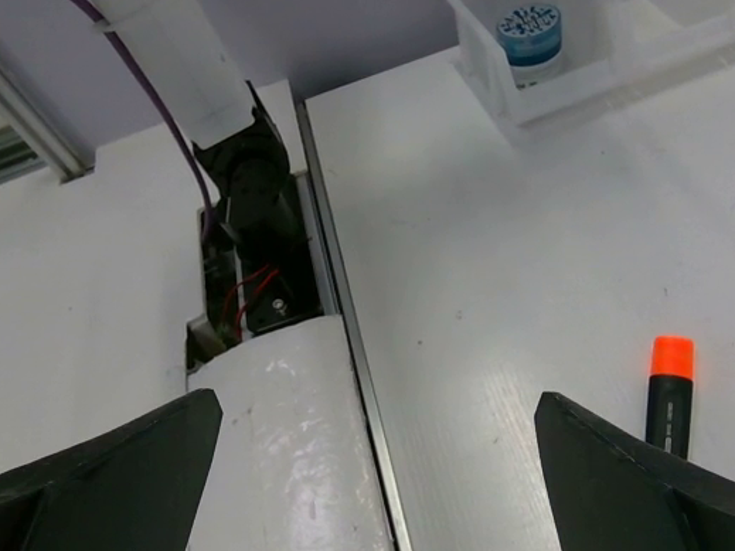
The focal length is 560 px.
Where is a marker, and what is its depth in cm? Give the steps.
Location: (674, 353)
Edges: (649, 395), (691, 398)
Span in pixels = sqrt((691 - 649)^2 + (398 - 395)^2) = 42 px
True span: about 2.6 cm
Depth = focal length * true span / span in pixels = 560 * 2.6 / 42 = 34.7 cm
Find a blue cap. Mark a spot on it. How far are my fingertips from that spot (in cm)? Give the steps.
Where the fingertips would meet: at (374, 403), depth: about 14.9 cm
Blue cap: at (530, 34), depth: about 53.3 cm
Ahead = object depth - fingertip depth = 53.3 - 14.9 = 38.4 cm
Right of the fingertips: about 13.5 cm
Down from the fingertips: about -30.6 cm
Distance = sqrt(ahead^2 + right^2 + down^2) = sqrt(38.4^2 + 13.5^2 + (-30.6)^2) = 50.9 cm
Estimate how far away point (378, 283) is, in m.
0.500
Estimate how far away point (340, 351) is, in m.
0.460
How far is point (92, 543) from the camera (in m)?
0.090
